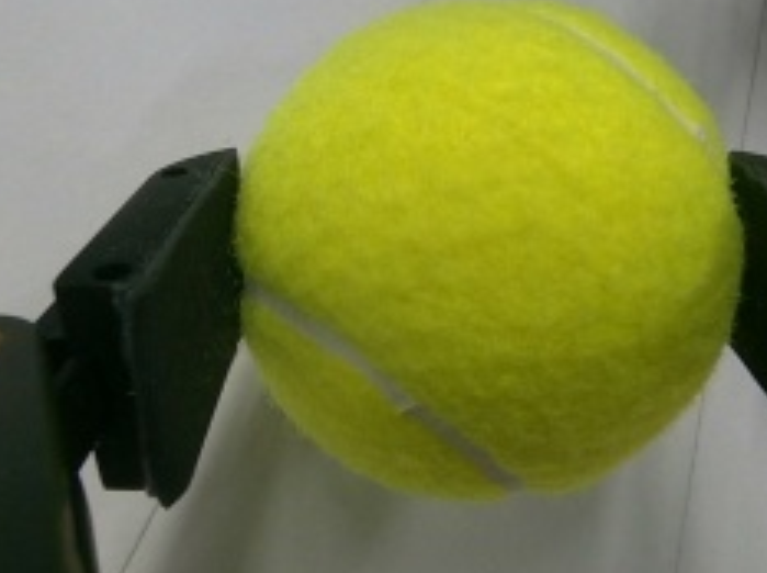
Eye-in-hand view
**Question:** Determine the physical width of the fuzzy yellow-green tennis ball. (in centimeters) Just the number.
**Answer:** 6.4

